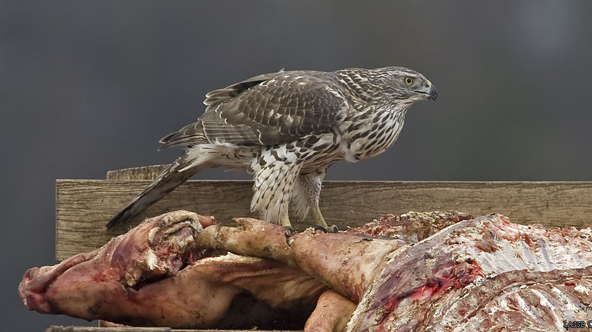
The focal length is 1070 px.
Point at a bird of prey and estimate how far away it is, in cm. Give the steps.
Location: (290, 135)
Opposite edges: (109, 223), (433, 88)
Apparent span = √((433 − 109)² + (223 − 88)²) = 351 px
Physical span ≈ 52.0 cm
Depth = focal length × physical span / apparent span = 1070 × 52.0 / 351 = 158.5 cm
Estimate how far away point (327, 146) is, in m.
1.562
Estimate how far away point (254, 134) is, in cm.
157.3
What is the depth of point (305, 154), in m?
1.550
